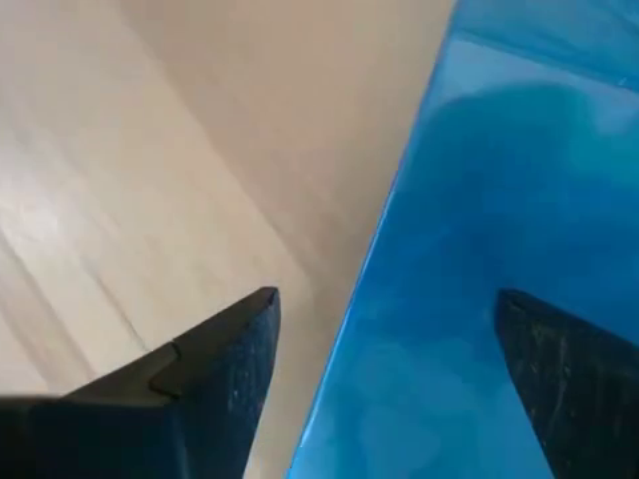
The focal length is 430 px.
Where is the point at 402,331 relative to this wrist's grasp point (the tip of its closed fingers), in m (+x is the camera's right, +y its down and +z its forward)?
(0.002, 0.005, 0.003)

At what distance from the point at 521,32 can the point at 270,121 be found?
2.67 inches

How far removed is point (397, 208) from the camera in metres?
0.109

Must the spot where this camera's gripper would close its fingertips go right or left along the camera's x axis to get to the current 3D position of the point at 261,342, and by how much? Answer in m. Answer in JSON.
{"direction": "left", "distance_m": 0.032}

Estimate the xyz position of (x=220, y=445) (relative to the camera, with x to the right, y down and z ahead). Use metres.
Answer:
(-0.017, 0.035, 0.074)

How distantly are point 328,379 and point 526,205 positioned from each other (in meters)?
0.070

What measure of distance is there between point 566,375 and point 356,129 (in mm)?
76

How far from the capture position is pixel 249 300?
0.097 metres

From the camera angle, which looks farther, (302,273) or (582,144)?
(302,273)

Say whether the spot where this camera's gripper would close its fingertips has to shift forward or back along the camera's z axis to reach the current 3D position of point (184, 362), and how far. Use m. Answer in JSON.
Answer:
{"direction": "back", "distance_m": 0.038}

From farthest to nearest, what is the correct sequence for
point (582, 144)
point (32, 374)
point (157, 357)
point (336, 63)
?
point (32, 374) > point (336, 63) > point (582, 144) > point (157, 357)

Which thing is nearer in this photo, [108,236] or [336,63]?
[336,63]

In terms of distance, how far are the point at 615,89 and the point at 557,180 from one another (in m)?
0.023

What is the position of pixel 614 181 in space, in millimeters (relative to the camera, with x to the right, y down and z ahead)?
(67, -13, 92)

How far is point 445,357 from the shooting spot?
0.107 metres

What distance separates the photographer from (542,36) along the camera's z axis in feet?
0.306

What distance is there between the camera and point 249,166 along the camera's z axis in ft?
0.419

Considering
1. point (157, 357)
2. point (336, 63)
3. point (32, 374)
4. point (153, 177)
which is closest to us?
point (157, 357)

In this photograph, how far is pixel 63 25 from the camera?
0.147 meters

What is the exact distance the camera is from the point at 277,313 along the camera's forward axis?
4.08 inches

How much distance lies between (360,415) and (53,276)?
121mm

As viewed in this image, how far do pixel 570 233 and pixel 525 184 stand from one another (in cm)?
1.6

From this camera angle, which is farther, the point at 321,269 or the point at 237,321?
the point at 321,269

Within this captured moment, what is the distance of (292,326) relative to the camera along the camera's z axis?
12.8 centimetres

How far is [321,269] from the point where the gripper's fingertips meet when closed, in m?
0.026

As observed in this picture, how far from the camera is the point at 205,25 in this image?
0.419 feet

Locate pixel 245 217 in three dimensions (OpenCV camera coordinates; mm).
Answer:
(-21, -6, 130)
